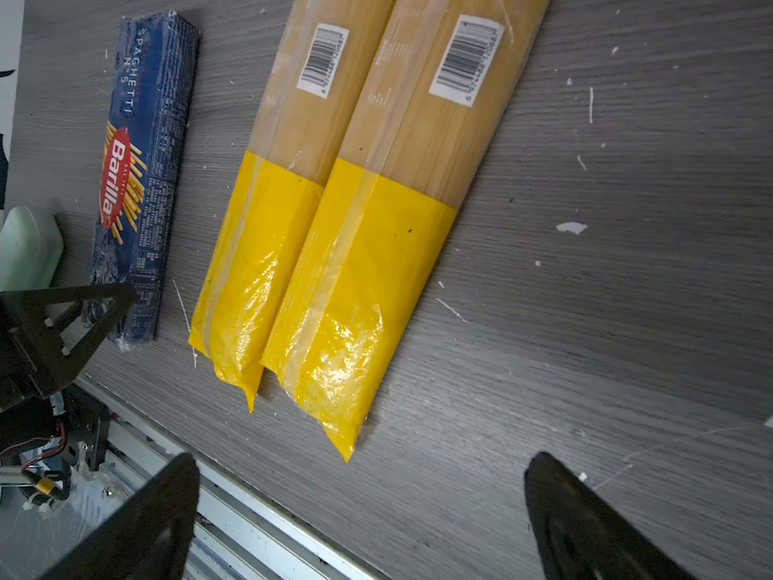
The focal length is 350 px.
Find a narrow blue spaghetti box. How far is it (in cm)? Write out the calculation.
Pixel: (158, 40)
Opposite edges: (101, 174), (176, 184)
Size in the image = √((176 - 101)² + (184 - 174)²) = 76 px
Physical size ≈ 6.6 cm
Depth = focal length · physical size / size in the image = 350 · 6.6 / 76 = 30.4 cm
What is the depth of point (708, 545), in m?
0.148
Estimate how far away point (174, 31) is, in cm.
29.4
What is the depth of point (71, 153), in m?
0.425
